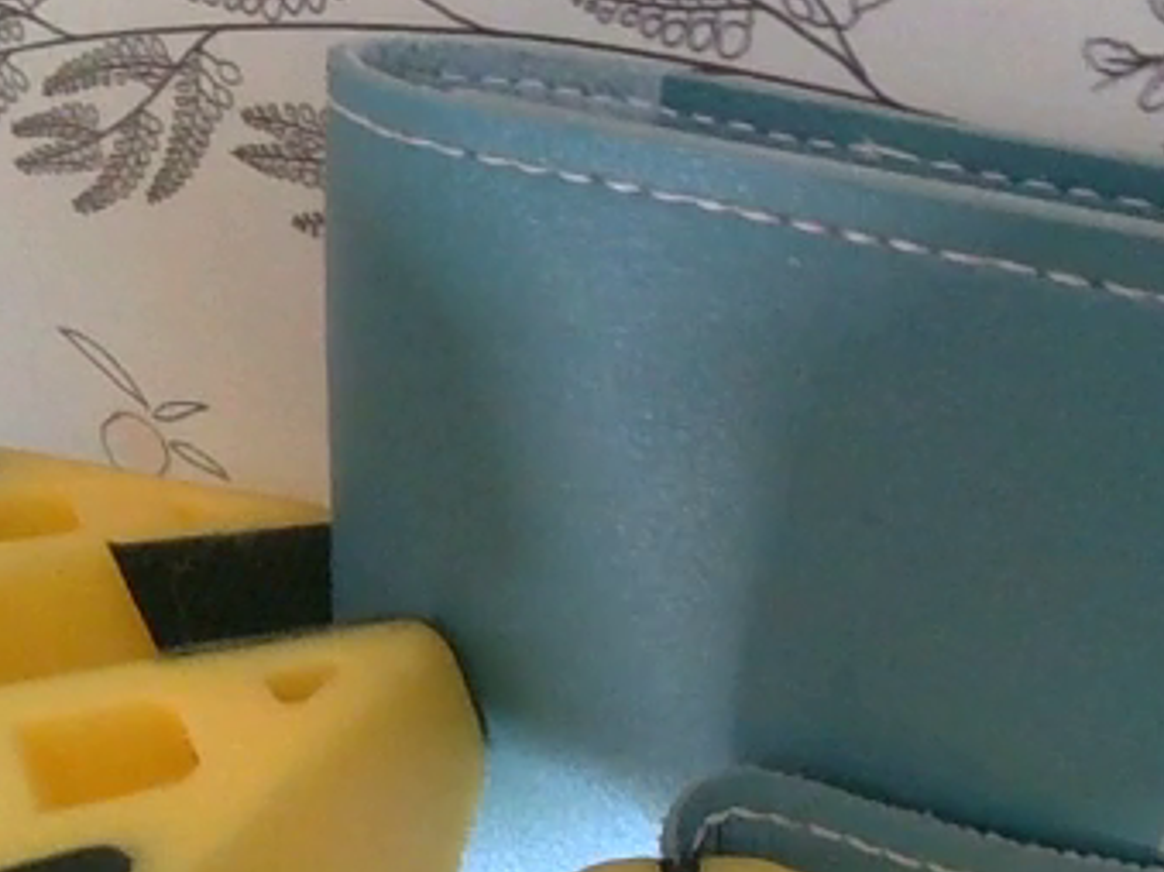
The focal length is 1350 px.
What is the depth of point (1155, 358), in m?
0.070
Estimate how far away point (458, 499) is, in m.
0.094
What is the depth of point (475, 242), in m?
0.084
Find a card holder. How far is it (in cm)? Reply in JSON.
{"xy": [949, 502], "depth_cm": 7.7}
